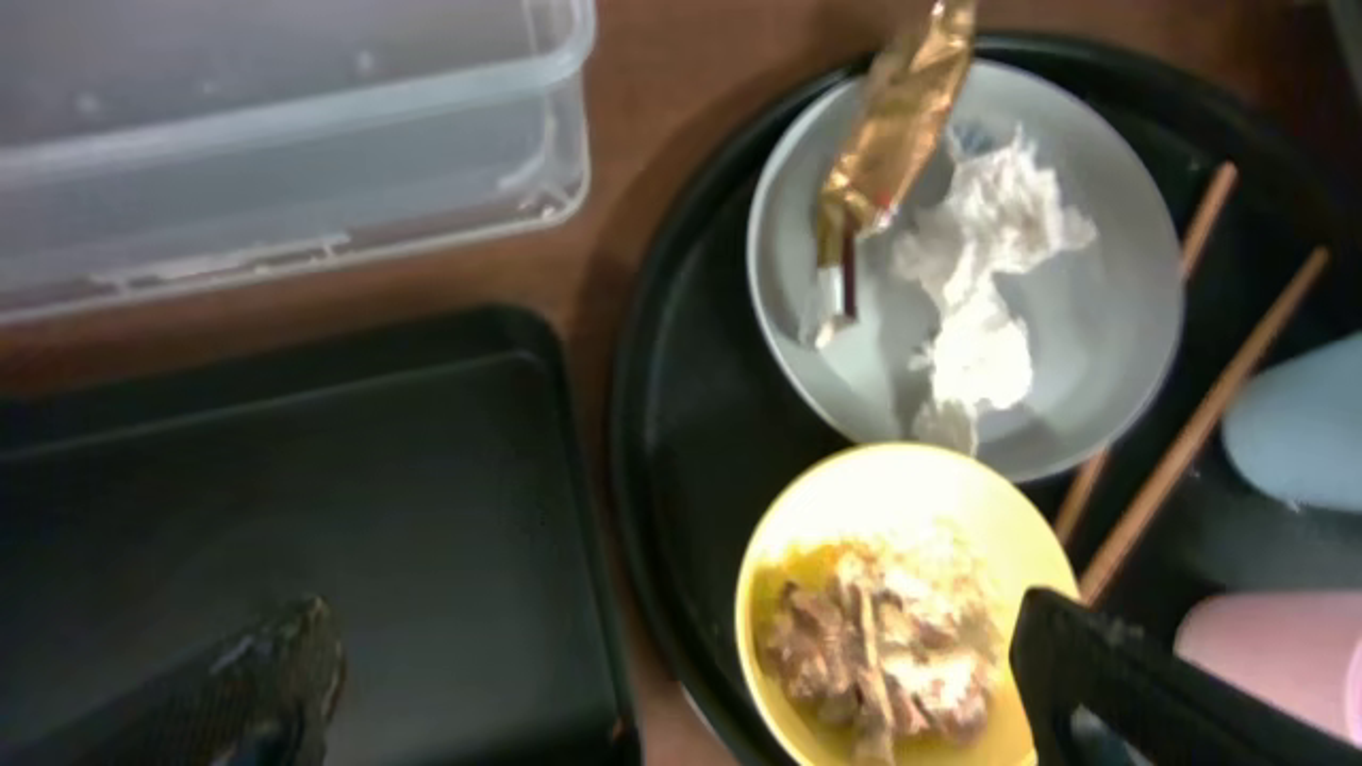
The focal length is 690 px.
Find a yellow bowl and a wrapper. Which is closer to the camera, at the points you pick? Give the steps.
Yellow bowl: pixel (882, 488), depth ≈ 25.8 cm
Wrapper: pixel (916, 81), depth ≈ 29.0 cm
Compare the depths: 25.8 < 29.0
Answer: yellow bowl
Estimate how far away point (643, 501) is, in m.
0.280
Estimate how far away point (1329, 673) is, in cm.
21.5
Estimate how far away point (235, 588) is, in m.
0.269
